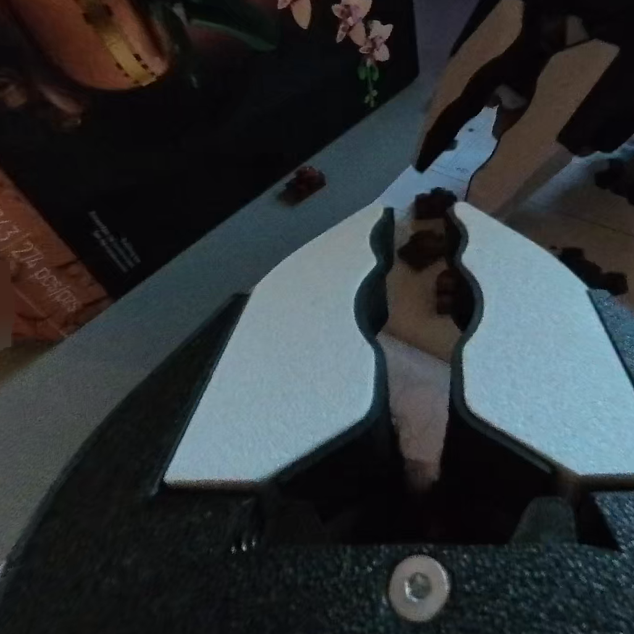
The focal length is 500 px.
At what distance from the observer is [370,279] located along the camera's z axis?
0.098 meters

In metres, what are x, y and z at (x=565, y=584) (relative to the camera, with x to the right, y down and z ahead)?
(0.025, 0.026, 0.050)

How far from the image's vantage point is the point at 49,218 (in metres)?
0.212

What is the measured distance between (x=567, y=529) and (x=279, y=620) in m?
0.032

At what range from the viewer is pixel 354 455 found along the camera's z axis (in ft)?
0.242

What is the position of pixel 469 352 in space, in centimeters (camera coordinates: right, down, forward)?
(2.6, 0.5, 8.0)

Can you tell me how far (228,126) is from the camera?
0.791ft

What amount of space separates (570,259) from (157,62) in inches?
7.51

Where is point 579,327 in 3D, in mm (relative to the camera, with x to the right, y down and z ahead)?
(46, 2, 80)

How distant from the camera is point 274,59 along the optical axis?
0.778 ft

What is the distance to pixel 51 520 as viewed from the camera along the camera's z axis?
7.3cm

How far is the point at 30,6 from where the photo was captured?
0.171 metres

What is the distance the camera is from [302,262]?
107 millimetres

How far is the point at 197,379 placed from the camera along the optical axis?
0.086 metres
